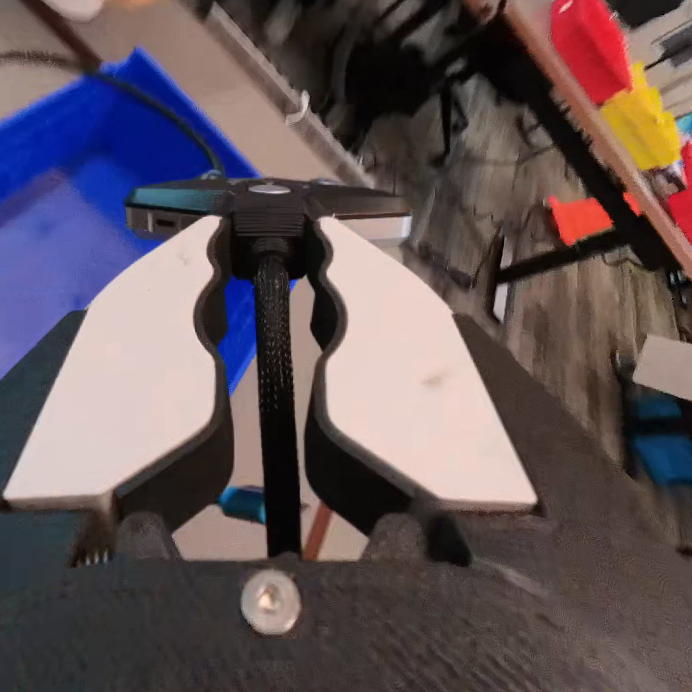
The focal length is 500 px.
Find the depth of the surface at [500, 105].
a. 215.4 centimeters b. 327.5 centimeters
b.
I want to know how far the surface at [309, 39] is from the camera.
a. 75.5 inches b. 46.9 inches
a.
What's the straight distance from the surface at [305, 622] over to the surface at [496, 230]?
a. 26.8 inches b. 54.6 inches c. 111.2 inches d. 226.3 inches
c.
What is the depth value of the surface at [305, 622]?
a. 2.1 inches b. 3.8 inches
a.
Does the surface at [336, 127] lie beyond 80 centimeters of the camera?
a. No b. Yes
b.
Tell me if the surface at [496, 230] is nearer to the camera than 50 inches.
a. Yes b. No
b.
